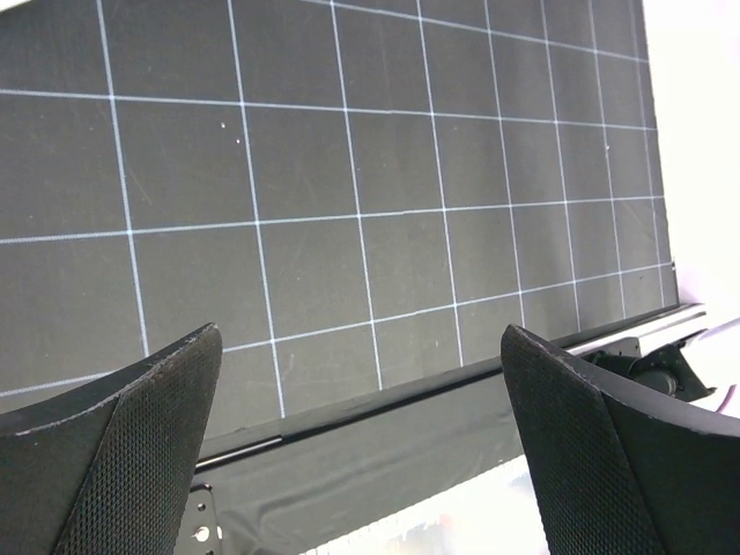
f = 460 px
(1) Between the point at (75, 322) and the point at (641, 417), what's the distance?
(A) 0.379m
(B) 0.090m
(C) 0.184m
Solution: (A) 0.379m
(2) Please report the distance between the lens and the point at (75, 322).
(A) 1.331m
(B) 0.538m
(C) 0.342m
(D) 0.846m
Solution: (C) 0.342m
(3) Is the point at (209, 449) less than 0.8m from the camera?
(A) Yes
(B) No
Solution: (A) Yes
